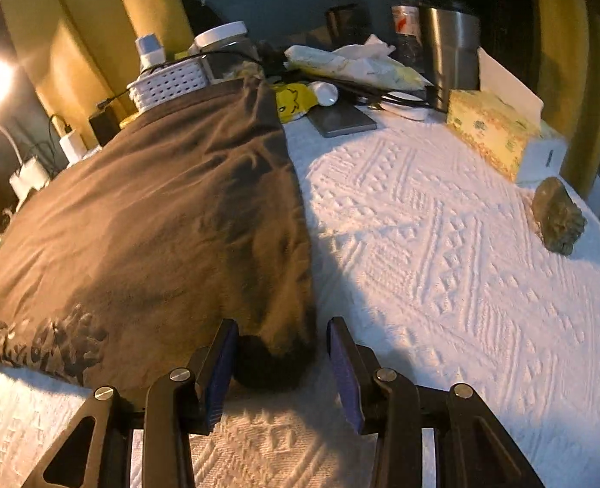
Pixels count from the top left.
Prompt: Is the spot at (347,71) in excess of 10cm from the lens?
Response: yes

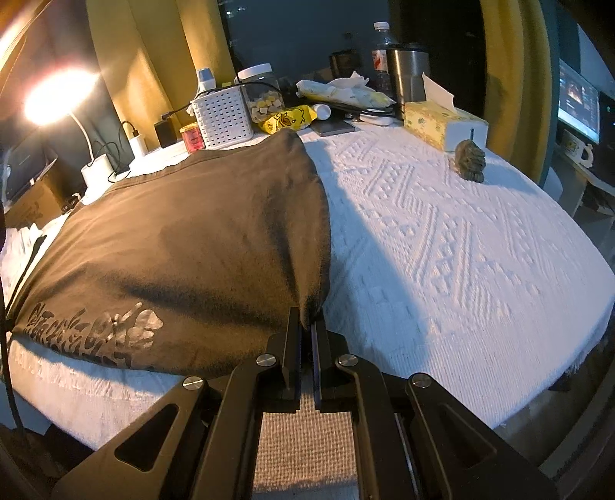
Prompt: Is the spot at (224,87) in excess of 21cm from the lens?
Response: yes

